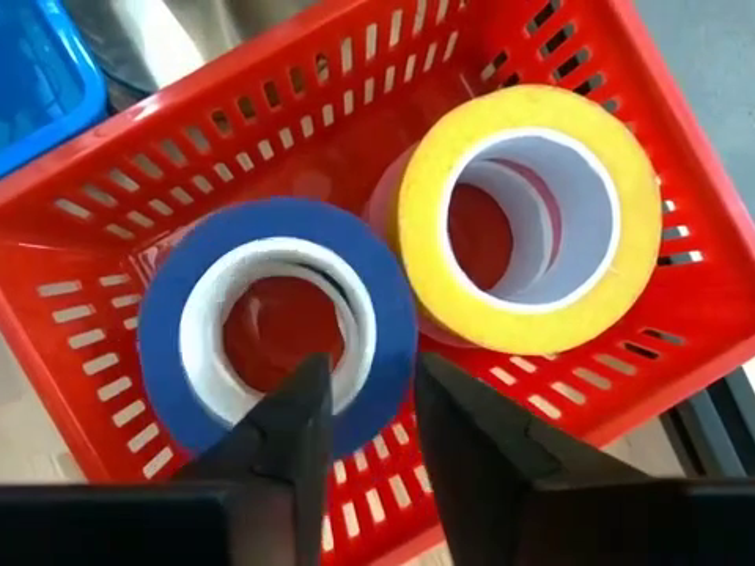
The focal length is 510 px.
Q: So is the big blue tape roll @ (280, 236) left of the fingers, or right of them?
A: left
Q: How far forward of the tool tip is the big blue tape roll @ (280, 236), along the tool axis in meters?
A: 0.014
